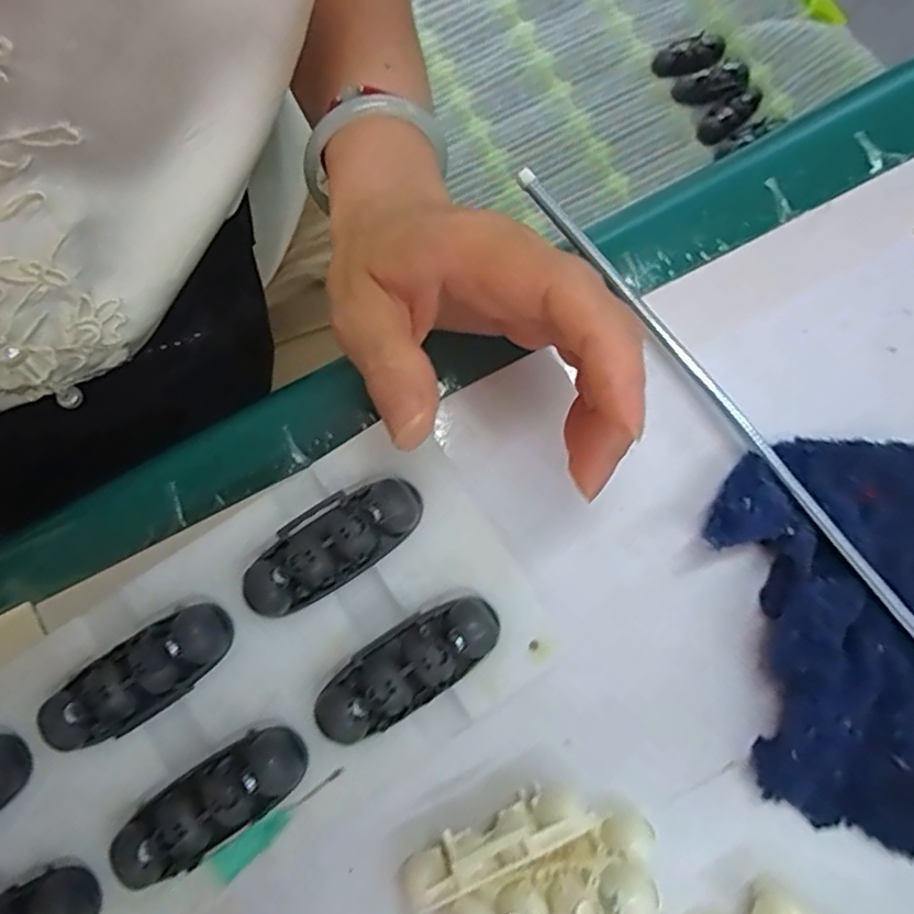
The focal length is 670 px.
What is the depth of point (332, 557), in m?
0.207
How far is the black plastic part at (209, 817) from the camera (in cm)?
19.8
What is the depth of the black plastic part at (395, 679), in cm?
20.9
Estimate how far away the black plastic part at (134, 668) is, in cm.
20.9
